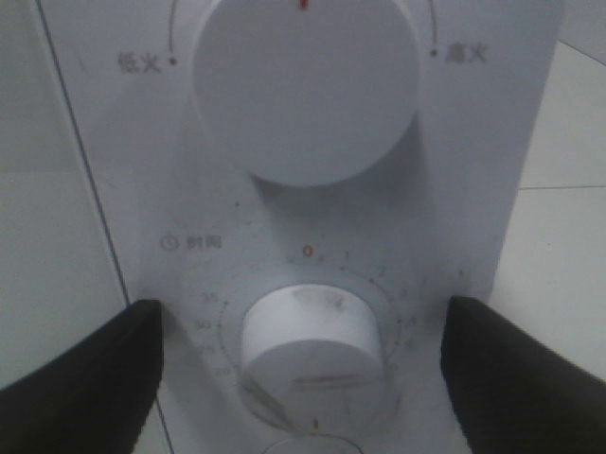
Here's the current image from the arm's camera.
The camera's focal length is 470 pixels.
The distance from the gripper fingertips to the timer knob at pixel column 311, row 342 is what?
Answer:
0.8 cm.
